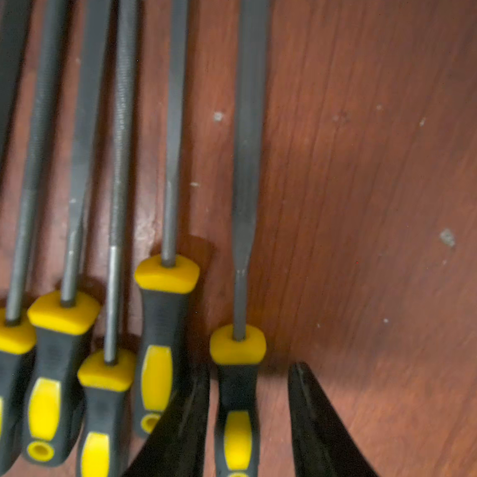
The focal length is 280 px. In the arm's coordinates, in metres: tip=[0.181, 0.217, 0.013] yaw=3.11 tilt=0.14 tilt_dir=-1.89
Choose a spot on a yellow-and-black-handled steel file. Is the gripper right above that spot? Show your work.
Yellow-and-black-handled steel file: at (237, 345)
Where the gripper would land: (255, 383)
Error right in the image ≈ -0.006 m
Error up in the image ≈ 0.018 m
Image right, in the arm's axes = (cos(yaw), sin(yaw)) = (cos(3.11), sin(3.11)) = (-1.000, 0.032)
Image up, in the arm's axes = (-sin(yaw), cos(yaw)) = (-0.032, -1.000)
Move = error right × image right + error up × image up = -0.006 × (-1.000, 0.032) + 0.018 × (-0.032, -1.000) = (0.005, -0.018) m
New position = tip + move = (0.181, 0.217) + (0.005, -0.018) = (0.186, 0.199) m
Distance to move = √(0.005² + (-0.018)²) = 0.019 m
Lined up (within 0.02 m)? 0.019 < 0.02, so yes
